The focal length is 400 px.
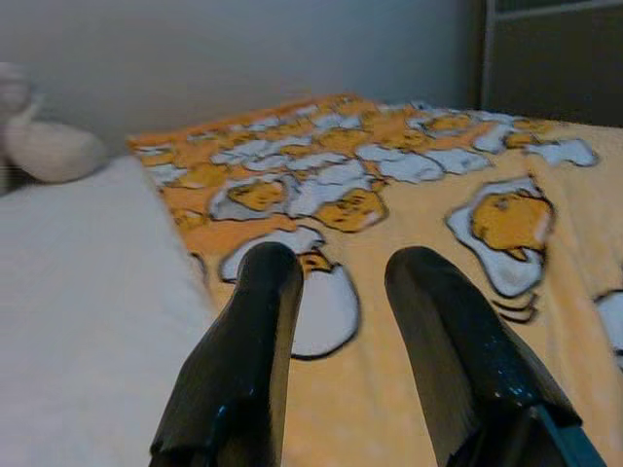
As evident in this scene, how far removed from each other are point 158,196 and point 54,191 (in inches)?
12.73

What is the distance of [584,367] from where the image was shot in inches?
11.53

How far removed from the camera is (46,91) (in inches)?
40.05

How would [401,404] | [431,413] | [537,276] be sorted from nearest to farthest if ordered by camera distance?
[431,413], [401,404], [537,276]

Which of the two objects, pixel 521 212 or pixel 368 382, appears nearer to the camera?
pixel 368 382

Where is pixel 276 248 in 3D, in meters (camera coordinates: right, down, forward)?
(-0.010, 0.004, 0.102)

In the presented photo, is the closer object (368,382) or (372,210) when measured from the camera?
(368,382)

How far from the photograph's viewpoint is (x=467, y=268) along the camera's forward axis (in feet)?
1.355

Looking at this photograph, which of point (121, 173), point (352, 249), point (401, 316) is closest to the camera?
point (401, 316)

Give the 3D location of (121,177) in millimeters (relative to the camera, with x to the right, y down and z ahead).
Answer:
(-455, -134, 922)

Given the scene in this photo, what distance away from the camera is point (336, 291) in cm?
40.8

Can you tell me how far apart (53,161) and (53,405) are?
768 mm

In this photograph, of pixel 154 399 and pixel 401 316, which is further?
pixel 154 399

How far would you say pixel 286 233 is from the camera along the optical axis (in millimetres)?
540

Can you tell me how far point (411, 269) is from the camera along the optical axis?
93 millimetres

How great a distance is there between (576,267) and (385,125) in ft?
2.129

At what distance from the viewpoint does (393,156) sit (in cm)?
75.9

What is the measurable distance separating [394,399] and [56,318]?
0.402 m

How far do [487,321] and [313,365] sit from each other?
282 mm

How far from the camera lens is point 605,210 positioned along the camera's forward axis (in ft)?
1.558

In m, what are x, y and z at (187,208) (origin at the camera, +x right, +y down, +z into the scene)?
(-0.218, -0.044, 0.674)

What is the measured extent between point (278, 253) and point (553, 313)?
32.8 centimetres

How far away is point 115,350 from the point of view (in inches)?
15.75
